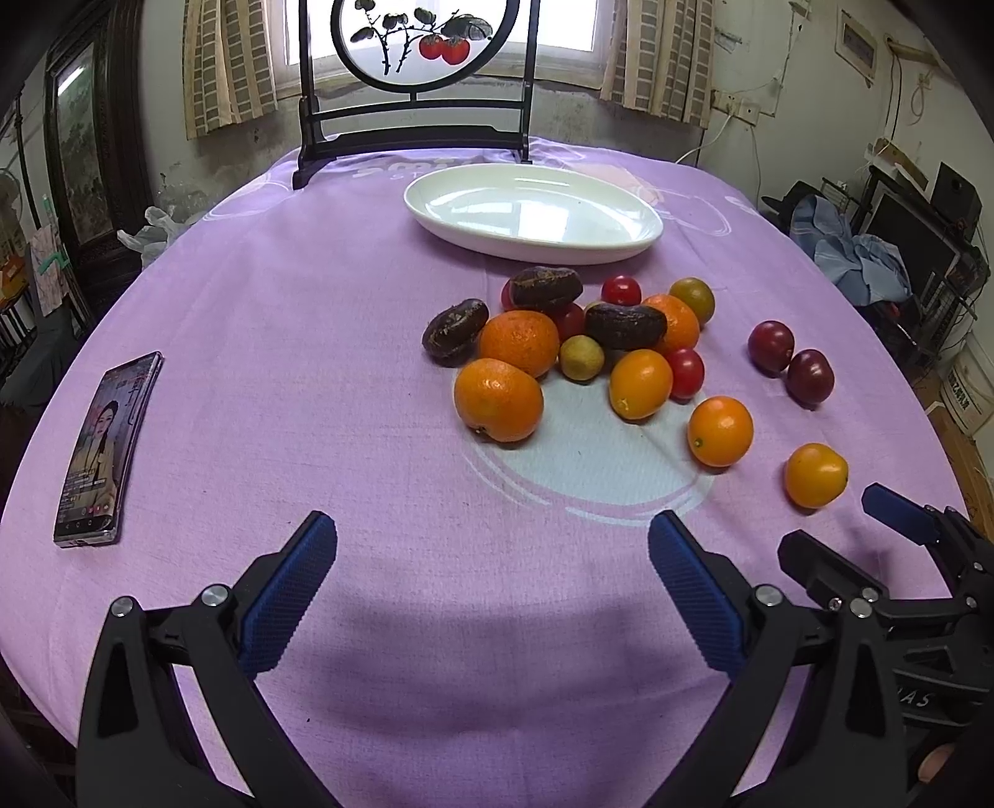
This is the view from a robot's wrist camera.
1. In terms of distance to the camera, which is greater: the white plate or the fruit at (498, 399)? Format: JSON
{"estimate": "white plate"}
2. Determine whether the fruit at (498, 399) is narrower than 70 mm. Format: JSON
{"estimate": true}
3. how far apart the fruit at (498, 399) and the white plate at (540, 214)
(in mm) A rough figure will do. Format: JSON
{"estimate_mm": 288}
